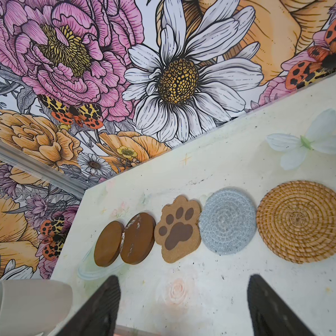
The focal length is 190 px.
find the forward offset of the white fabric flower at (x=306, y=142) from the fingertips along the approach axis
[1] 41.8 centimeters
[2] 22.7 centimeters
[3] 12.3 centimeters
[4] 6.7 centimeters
2
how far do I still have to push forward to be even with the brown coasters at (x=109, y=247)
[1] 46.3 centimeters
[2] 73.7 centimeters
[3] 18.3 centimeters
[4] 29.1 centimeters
4
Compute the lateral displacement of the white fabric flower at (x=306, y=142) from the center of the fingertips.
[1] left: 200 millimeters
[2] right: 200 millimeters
2
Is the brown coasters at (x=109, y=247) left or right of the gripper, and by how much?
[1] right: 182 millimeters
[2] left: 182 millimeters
2
